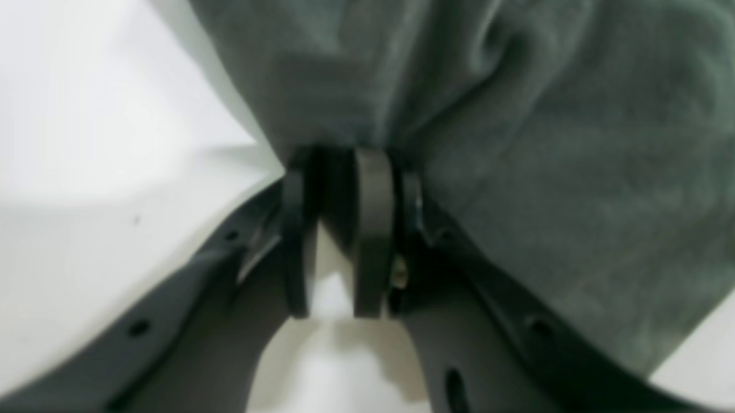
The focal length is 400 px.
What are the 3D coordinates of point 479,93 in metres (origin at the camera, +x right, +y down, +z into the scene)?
(0.032, -0.033, 0.117)

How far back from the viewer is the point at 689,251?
0.497ft

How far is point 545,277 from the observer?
0.133 m

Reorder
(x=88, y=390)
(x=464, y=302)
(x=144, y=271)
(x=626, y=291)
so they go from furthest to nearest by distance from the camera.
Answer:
1. (x=626, y=291)
2. (x=144, y=271)
3. (x=464, y=302)
4. (x=88, y=390)

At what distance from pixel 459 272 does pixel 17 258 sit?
0.347 feet

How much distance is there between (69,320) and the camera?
99 mm

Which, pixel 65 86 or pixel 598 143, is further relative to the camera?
pixel 598 143

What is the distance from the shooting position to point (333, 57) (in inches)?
3.88

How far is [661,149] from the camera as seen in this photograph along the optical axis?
13.7 cm

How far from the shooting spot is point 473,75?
0.113 m

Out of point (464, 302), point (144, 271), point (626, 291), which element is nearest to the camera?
point (464, 302)

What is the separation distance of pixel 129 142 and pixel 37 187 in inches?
0.94

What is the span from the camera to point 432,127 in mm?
116

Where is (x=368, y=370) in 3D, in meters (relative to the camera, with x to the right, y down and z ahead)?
(0.000, 0.051, 0.125)

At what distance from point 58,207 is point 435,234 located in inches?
3.61

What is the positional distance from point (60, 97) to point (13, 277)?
0.047 meters

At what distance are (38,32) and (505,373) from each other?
4.70 inches

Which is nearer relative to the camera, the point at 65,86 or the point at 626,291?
the point at 65,86

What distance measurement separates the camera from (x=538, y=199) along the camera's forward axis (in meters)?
0.127

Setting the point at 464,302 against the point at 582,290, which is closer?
the point at 464,302

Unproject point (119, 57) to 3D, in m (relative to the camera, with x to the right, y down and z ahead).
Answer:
(-0.061, -0.037, 0.093)

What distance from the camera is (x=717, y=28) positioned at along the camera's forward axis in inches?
5.30

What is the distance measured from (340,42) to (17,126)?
0.263ft
